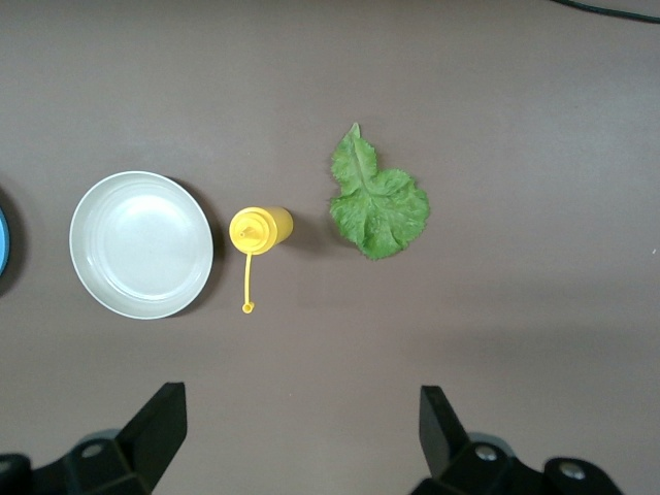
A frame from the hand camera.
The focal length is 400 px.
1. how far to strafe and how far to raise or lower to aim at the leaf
Right by 7.4 cm / up by 6.7 cm
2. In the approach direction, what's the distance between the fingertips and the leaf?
35.8 cm
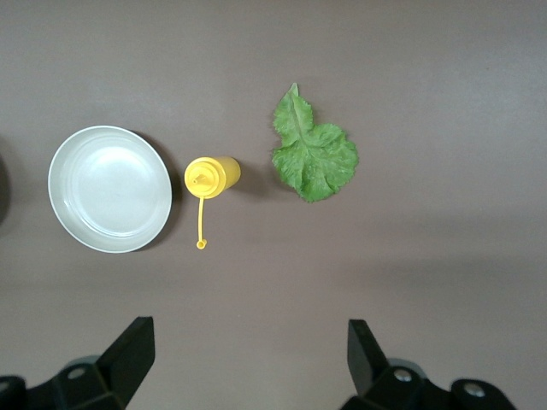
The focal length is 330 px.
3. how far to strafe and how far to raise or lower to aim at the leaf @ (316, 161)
Right by 7.5 cm / up by 8.7 cm
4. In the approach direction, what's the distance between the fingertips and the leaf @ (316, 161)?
33.9 cm
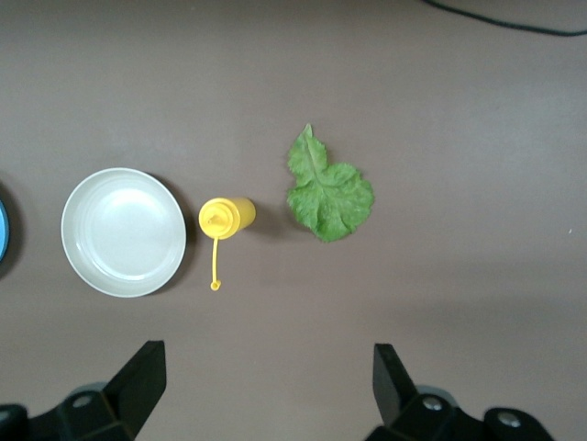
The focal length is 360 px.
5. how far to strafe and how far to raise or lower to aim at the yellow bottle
Left by 6.7 cm / up by 3.9 cm
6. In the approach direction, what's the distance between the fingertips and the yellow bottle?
23.8 cm
